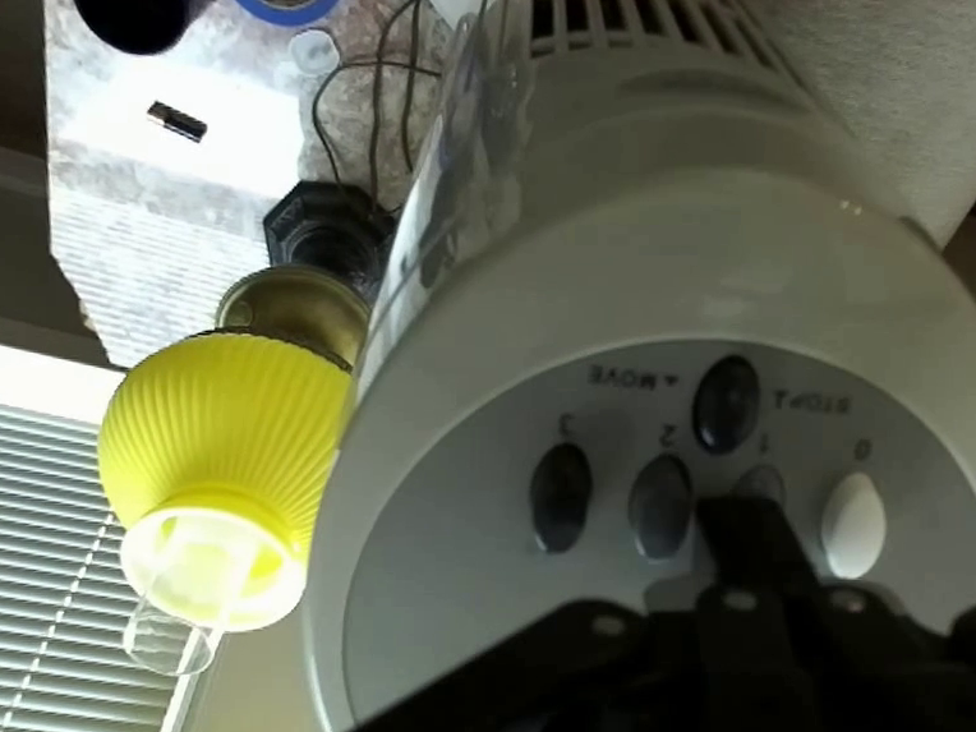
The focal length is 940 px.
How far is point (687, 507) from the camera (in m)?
0.163
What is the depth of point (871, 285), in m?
0.153
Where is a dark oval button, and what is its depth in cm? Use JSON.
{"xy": [726, 405], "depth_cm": 15.6}
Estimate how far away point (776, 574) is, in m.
0.138
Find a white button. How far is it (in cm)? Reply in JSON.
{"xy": [854, 526], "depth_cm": 16.4}
